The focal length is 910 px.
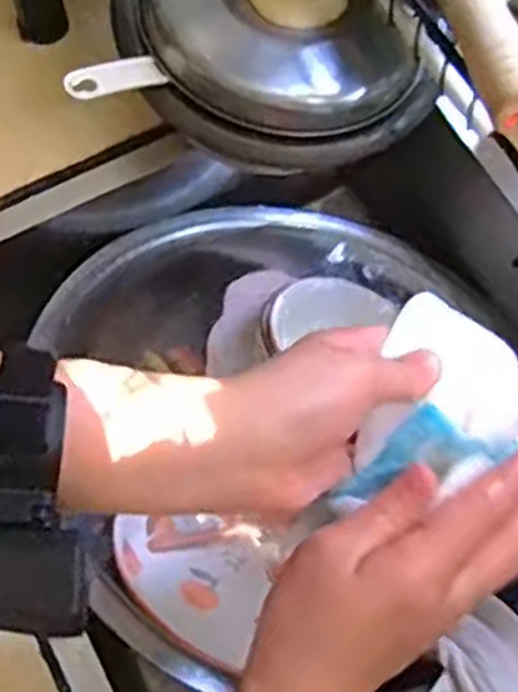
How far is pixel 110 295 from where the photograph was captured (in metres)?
0.645

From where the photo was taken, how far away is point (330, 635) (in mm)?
390

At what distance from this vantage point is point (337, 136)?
20.07 inches

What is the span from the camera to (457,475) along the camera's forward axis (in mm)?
411

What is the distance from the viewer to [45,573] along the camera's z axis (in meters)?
0.325

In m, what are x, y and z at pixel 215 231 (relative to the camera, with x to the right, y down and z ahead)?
(-0.034, -0.088, 0.691)

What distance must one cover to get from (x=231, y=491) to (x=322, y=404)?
51mm

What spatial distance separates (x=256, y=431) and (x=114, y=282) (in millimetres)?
306

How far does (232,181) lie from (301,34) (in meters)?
0.241

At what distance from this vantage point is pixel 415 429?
426mm

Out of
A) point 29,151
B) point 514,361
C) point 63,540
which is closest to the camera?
point 63,540

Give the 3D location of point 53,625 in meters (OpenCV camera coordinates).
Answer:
(-0.072, 0.096, 0.325)

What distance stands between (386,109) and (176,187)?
9.06 inches

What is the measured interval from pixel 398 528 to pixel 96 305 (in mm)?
310

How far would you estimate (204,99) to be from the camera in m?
0.504

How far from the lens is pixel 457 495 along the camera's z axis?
1.334 ft

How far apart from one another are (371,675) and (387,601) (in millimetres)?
37

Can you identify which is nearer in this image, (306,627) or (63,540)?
(63,540)

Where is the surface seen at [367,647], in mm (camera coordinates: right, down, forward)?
(43, 120, 394)

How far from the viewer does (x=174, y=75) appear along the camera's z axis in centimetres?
50.1

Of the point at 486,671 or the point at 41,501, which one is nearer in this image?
the point at 41,501

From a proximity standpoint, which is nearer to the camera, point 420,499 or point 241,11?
point 420,499

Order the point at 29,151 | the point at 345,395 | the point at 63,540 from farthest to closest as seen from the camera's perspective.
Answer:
the point at 29,151, the point at 345,395, the point at 63,540
